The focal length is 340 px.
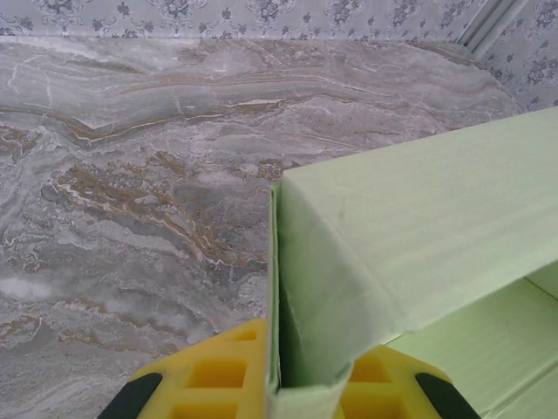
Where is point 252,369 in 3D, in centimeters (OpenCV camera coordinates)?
(-0.6, 3.1, 6.6)

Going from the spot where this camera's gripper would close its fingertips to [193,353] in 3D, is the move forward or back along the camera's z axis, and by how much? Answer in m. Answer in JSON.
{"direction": "back", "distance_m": 0.022}

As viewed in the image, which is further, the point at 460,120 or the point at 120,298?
the point at 460,120

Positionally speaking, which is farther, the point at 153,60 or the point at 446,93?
the point at 446,93

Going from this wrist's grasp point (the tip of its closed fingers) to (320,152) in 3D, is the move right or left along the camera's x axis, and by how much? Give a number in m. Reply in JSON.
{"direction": "right", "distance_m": 0.037}

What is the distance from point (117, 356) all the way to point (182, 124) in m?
0.203

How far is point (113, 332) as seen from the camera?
0.698ft

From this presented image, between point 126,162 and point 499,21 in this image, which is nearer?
point 126,162

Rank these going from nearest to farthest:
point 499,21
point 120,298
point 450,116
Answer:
point 120,298, point 450,116, point 499,21

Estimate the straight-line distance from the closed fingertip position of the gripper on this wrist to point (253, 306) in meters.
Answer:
0.160

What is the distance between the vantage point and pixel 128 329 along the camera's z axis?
0.216m

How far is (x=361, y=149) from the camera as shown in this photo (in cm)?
37.3

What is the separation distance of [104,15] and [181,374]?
411 millimetres

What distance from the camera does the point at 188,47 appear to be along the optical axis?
38.0cm

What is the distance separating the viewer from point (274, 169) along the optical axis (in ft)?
1.056

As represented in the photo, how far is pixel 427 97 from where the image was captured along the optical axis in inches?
18.63

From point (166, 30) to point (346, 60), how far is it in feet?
0.764

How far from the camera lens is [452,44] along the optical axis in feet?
1.943

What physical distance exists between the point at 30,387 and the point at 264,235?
17.4 cm

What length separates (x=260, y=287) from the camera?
0.257 metres

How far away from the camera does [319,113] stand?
0.385 m

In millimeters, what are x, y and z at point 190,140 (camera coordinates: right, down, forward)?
(-85, -63, 311)

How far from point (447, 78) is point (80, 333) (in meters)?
0.564

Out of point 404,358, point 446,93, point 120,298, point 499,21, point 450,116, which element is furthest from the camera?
point 499,21

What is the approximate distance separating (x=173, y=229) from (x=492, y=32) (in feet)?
2.200

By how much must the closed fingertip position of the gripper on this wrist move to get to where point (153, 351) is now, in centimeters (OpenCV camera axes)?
(-8.3, 5.4, 12.0)

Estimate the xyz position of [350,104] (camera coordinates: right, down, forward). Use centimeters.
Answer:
(8.2, -12.8, 41.2)
